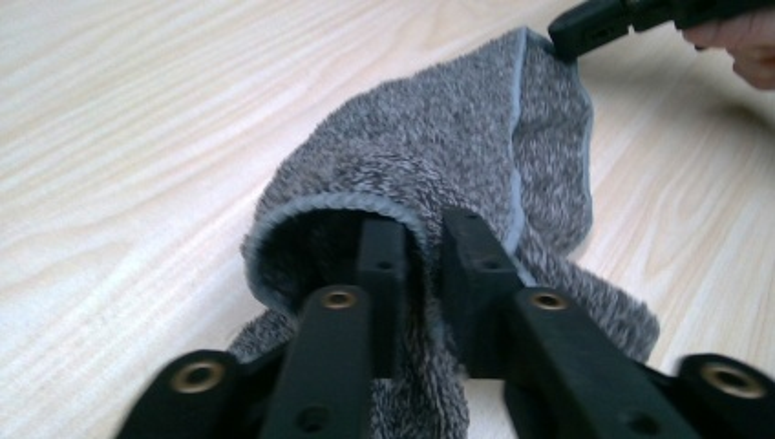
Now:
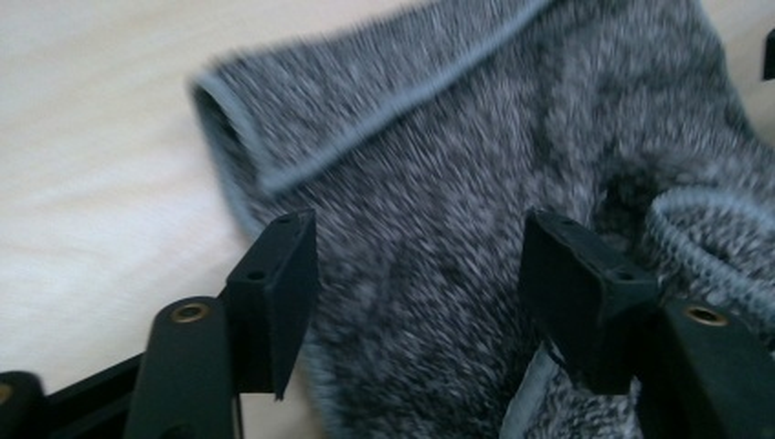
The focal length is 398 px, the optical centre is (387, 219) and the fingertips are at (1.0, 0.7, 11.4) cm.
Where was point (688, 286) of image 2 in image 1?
[445, 284]
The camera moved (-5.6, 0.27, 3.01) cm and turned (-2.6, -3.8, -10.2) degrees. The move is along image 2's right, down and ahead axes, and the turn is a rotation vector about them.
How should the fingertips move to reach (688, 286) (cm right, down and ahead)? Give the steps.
Match in image 1: (445, 284)
Lens distortion: small
Corrected for the turn = (445, 284) rotated by (2.6, 3.8, 10.2) degrees = (461, 278)
Parallax in x = 461 - 688 = -227 px
Pixels from centre = 461 - 387 = 74 px
Depth = (focal length * move right - pixels from centre * move ahead) / parallax = (398 * (-5.6) - 74 * 3.01) / (-227) = (-2228.8 - 222.74) / (-227) = -2451.54 / (-227) = 10.8 cm
Right of the camera = (x - centre x) * depth / focal length = (688 - 387) * 10.8 / 398 = 8.2 cm
Down from the camera = (y - centre y) * depth / focal length = (286 - 219) * 10.8 / 398 = 1.8 cm
From the fingertips = (right, down, depth) - fingertips = (8.2, 1.8, 10.8) - (1.0, 0.7, 11.4) = (7.2, 1.1, -0.6) cm
Between the fingers? no
